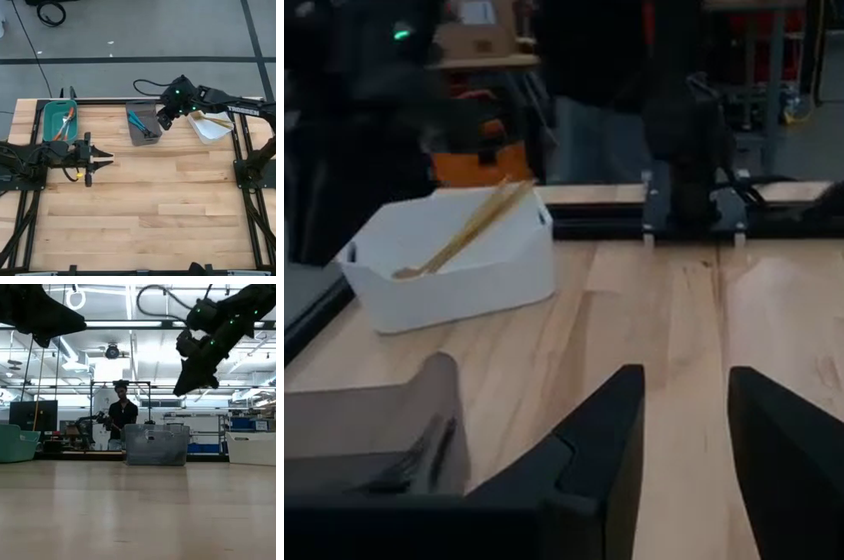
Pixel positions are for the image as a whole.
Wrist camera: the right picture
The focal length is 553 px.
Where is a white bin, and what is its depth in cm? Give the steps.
Location: (446, 278)
Edge pixels: (347, 277), (552, 232)
Size in pixels = sqrt((552 - 347)**2 + (277 - 232)**2) = 210 px
Real size ~ 18.6 cm
Distance = focal length * real size / size in pixels = 553 * 18.6 / 210 = 49.0 cm
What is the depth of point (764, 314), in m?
0.522
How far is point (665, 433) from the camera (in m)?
0.400
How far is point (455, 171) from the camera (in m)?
2.550
